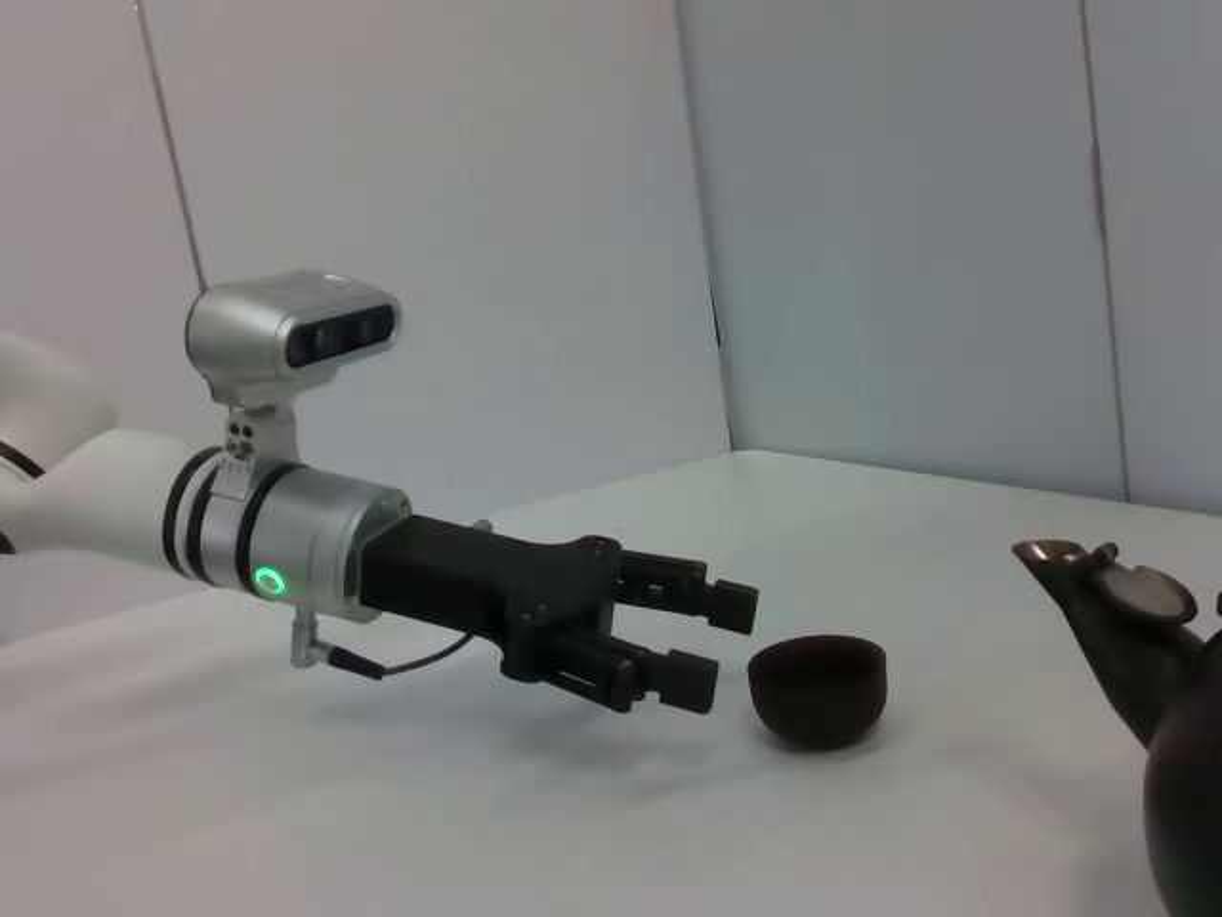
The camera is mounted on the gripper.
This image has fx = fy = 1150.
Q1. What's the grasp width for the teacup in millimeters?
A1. It's about 49mm across.

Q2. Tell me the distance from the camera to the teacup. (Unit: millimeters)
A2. The depth is 424mm.

